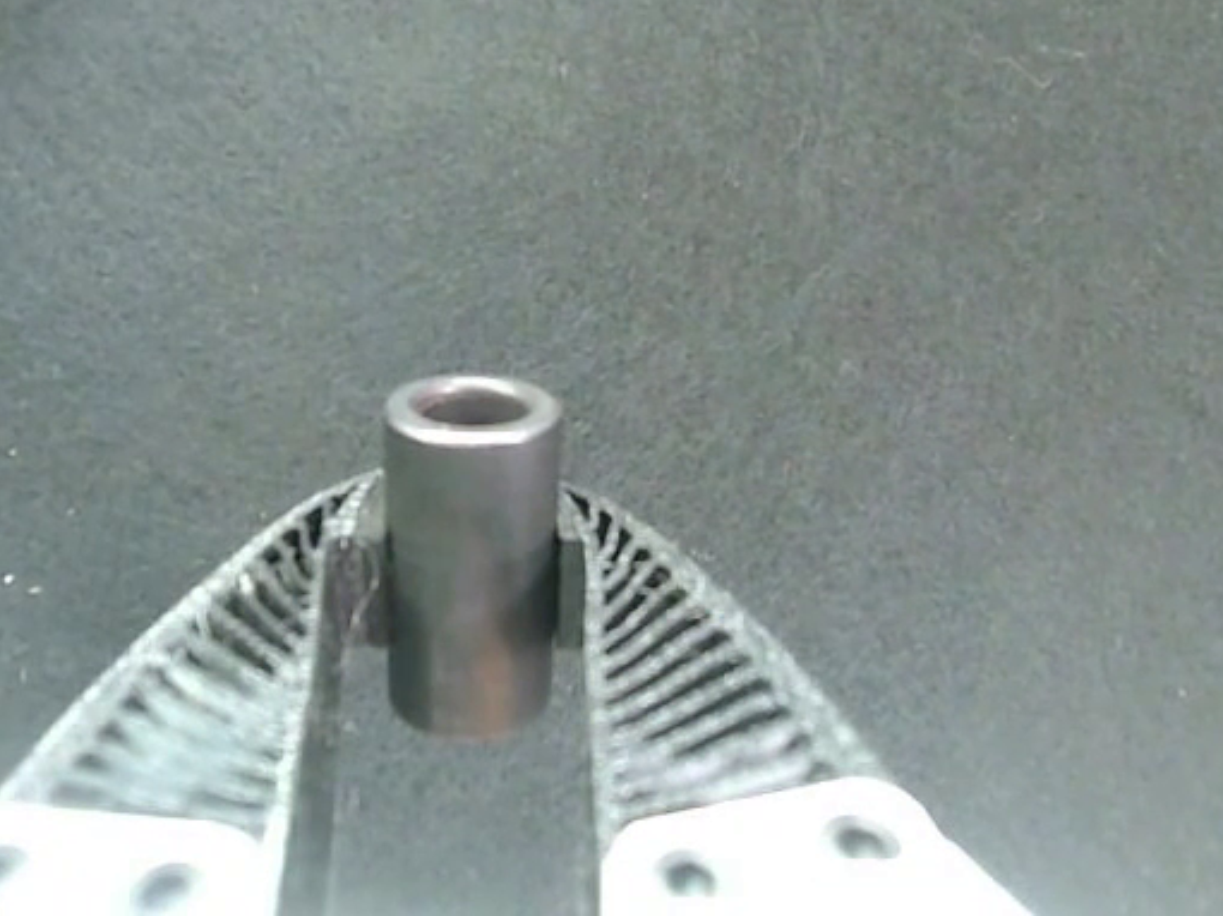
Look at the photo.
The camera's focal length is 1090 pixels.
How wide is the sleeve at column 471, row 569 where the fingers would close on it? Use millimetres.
19 millimetres
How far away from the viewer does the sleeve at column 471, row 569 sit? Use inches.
4.6 inches
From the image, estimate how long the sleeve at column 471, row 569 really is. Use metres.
0.040 metres
